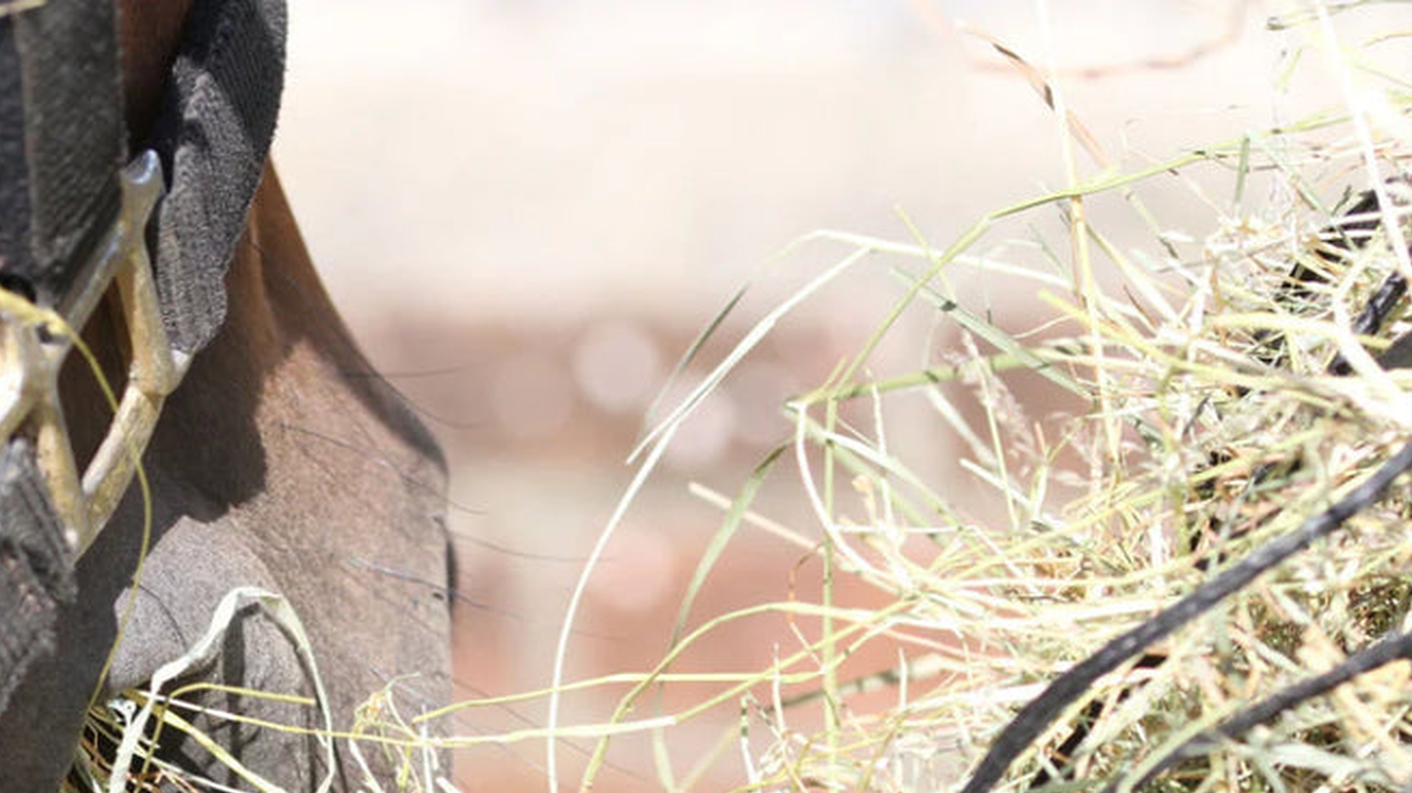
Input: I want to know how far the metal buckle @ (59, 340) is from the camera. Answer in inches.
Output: 21.4in.
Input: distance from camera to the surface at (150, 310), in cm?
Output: 57.1cm.
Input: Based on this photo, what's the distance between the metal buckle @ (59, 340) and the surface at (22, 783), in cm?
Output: 8.3cm.
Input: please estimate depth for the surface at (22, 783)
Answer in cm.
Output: 57.8cm.
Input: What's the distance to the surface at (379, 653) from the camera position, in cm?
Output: 66.9cm.
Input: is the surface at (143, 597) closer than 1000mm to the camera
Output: Yes.
